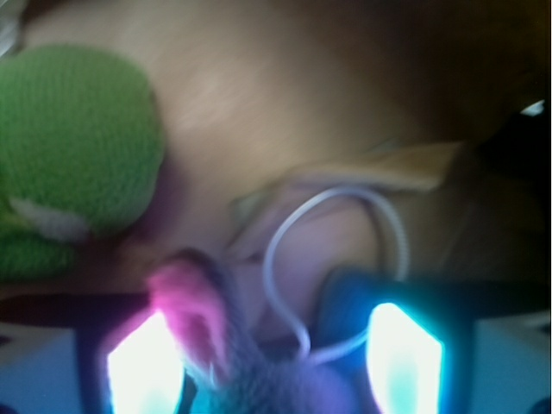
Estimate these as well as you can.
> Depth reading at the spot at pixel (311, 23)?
0.067 meters
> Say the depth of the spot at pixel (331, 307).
0.078 meters
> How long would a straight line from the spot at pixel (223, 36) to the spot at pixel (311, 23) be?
0.022 meters
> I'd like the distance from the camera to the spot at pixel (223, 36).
0.065 meters
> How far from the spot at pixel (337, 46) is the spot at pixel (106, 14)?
0.056 meters
